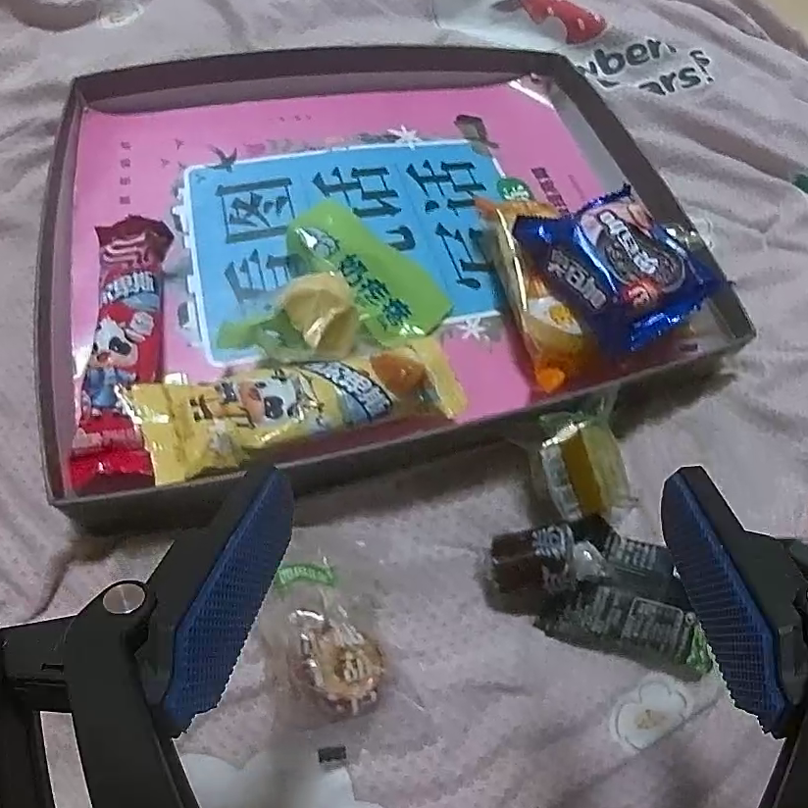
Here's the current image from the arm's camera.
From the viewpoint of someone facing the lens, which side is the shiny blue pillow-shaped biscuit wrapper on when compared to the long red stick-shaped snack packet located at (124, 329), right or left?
left
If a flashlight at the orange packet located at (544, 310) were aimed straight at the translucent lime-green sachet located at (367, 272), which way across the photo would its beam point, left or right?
left
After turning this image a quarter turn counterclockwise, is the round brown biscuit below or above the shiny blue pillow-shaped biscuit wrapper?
below
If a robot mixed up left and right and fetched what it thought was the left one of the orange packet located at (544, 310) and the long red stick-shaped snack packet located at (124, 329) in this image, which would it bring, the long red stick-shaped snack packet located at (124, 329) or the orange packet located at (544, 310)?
the orange packet
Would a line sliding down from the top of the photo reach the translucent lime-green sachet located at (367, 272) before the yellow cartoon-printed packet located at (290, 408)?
yes
